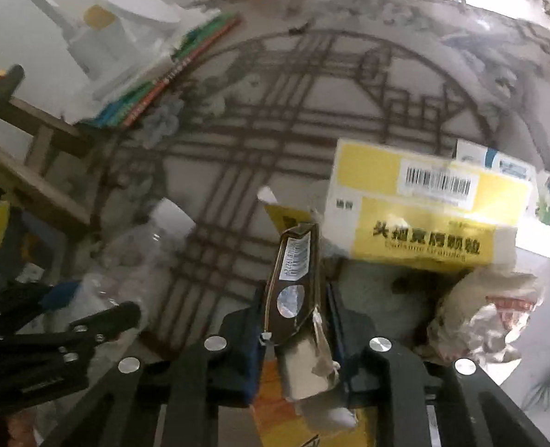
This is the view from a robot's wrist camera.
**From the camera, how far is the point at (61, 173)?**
The camera is 348 mm from the point at (61, 173).

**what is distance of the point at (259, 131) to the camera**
I'd estimate 264 mm.

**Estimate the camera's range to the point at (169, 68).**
Maybe 334 mm.

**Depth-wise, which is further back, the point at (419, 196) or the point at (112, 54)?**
the point at (112, 54)

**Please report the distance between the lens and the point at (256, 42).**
352 mm, roughly.

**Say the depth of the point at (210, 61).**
It's 357 mm away.

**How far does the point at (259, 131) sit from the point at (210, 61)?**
Around 192 mm, point to point.

